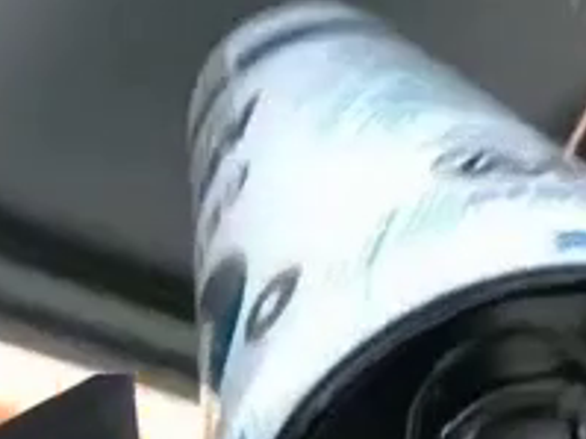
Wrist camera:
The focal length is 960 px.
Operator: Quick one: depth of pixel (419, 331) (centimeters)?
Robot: 7.1 cm
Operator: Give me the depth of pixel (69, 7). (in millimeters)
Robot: 221 mm
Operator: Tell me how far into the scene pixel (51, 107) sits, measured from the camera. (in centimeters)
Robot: 22.8 cm
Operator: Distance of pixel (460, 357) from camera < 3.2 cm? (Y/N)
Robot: N
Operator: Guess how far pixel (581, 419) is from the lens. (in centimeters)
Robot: 7.7 cm
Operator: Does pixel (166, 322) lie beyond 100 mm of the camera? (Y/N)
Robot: Y
